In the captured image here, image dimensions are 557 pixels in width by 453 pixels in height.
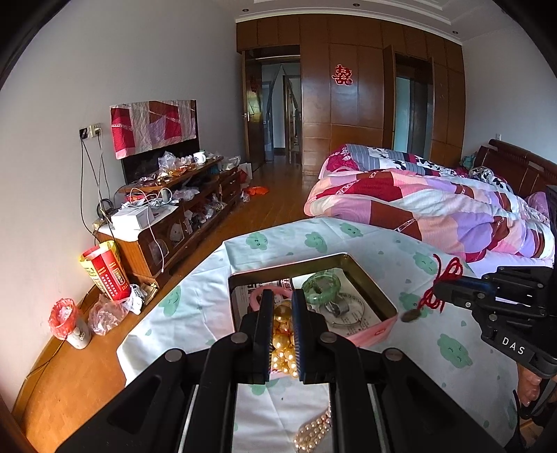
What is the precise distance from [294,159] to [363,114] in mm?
1888

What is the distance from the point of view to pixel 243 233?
168.4cm

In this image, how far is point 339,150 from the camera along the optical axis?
1.820m

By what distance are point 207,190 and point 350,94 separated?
7.731ft

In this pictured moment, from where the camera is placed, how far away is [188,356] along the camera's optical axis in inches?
2.70

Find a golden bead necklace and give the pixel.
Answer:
(284, 343)

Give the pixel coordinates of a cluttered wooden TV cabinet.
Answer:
[181, 208]

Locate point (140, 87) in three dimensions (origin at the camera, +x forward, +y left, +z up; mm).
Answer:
(1040, 1058, 1146)

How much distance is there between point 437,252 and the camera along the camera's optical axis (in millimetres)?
374

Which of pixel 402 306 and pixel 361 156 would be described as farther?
pixel 361 156

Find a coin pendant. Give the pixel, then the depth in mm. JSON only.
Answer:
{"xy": [411, 315], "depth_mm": 266}

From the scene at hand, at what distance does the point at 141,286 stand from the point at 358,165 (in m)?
1.585

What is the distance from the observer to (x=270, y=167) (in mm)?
3736

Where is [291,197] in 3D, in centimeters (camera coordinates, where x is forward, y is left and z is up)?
(236.5, -11.7, 47.2)

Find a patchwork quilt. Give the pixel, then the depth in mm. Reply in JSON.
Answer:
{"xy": [434, 208], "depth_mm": 654}

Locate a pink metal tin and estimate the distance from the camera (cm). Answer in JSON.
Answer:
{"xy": [377, 329], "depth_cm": 21.6}

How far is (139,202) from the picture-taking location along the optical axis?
109.2 centimetres

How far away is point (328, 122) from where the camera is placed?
8.727 ft

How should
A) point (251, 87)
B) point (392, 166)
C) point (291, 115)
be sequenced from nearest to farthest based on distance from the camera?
point (392, 166), point (251, 87), point (291, 115)

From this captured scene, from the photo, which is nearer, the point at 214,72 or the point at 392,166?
the point at 392,166

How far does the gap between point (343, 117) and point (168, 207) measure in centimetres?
259.7

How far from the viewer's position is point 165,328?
24.8cm

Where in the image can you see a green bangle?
[321,287]
